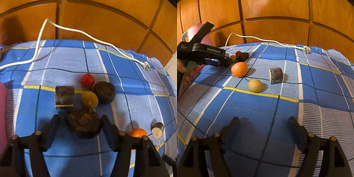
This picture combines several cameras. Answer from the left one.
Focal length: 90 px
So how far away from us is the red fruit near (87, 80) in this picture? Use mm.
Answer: 148 millimeters
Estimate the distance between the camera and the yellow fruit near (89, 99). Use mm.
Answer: 129 millimeters
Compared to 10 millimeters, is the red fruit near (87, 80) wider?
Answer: yes
